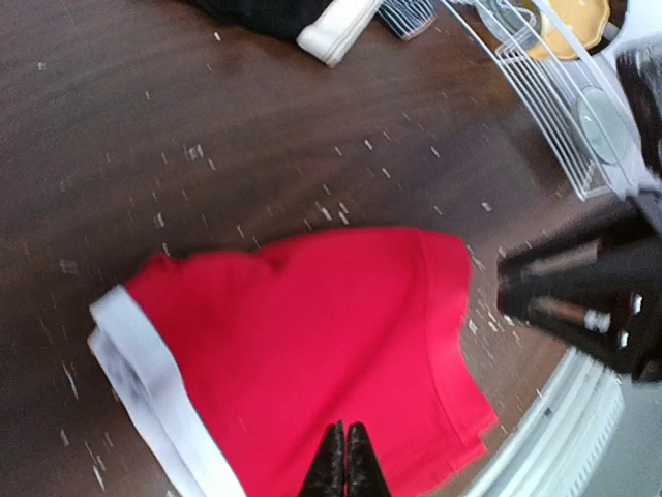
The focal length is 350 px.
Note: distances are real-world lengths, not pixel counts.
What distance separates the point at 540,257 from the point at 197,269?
0.172m

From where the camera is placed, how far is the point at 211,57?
0.724 ft

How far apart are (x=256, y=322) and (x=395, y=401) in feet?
0.333

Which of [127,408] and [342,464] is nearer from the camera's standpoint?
[342,464]

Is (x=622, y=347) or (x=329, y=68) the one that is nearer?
(x=622, y=347)

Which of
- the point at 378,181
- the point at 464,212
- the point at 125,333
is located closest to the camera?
the point at 125,333

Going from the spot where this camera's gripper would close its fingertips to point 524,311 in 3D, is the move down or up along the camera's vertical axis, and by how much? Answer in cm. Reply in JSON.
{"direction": "up", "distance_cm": 2.8}

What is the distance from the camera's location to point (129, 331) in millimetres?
146

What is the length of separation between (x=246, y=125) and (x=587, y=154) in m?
0.425

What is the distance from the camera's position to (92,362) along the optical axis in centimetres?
15.1

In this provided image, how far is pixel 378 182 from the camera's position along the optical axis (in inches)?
9.90

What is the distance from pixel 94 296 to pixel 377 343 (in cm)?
16.9

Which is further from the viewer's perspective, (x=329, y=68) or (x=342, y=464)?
(x=329, y=68)

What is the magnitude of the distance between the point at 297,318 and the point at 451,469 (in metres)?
0.157

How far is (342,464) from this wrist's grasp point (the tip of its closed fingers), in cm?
2.3

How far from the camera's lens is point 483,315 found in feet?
0.870

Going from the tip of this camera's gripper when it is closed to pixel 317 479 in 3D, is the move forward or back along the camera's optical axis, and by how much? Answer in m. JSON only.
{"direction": "back", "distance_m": 0.029}

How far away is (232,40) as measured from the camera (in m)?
0.231

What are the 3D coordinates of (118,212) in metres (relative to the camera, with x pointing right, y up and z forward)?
(-0.130, 0.027, 0.175)

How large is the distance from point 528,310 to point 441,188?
155 millimetres

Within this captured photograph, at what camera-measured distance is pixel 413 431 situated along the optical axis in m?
0.207

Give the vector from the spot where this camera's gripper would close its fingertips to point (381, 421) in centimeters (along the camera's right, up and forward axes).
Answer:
(2.4, -4.9, 10.7)

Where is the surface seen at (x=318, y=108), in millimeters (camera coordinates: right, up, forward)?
(-17, 114, 246)

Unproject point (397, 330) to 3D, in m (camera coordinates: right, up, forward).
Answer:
(0.036, -0.046, 0.215)

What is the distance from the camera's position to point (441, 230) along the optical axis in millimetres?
265

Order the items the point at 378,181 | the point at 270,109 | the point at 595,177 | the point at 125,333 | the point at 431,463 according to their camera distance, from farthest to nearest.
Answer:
1. the point at 595,177
2. the point at 378,181
3. the point at 270,109
4. the point at 431,463
5. the point at 125,333

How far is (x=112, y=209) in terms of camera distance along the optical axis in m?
0.173
